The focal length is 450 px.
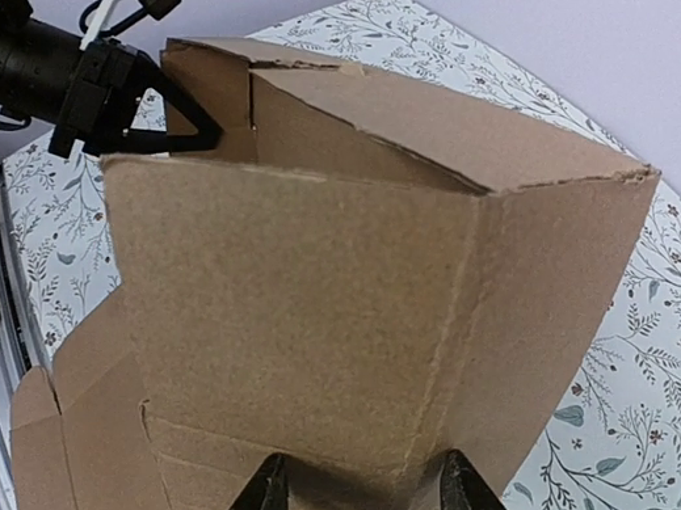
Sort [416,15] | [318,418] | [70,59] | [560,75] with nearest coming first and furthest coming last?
[318,418], [70,59], [560,75], [416,15]

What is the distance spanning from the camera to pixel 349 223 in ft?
0.219

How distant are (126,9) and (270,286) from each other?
25.04 inches

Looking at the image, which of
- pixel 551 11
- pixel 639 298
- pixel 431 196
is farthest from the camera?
pixel 551 11

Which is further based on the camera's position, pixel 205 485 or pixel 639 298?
pixel 639 298

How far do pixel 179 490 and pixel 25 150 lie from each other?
602 millimetres

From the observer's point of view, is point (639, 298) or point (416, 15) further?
point (416, 15)

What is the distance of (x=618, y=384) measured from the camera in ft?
1.138

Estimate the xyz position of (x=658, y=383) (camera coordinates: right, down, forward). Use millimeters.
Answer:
(304, 127, 343)

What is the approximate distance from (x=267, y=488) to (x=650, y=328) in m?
0.442

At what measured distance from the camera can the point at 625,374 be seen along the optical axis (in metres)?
0.351

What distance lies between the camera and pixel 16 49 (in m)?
0.188

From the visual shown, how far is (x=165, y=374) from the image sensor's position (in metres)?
0.086

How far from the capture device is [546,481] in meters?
0.307

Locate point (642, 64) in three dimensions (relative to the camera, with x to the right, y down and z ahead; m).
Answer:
(0.369, -0.232, 0.426)

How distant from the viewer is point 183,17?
0.590m

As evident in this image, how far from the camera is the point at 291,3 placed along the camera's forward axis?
2.246 feet

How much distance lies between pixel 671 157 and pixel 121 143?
1.969 feet

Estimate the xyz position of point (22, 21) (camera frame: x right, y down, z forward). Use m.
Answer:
(-0.182, -0.130, 0.186)

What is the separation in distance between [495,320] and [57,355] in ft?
1.366

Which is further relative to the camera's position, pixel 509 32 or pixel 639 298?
pixel 509 32

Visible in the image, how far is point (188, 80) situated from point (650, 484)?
490mm

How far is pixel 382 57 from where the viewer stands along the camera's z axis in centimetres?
59.2
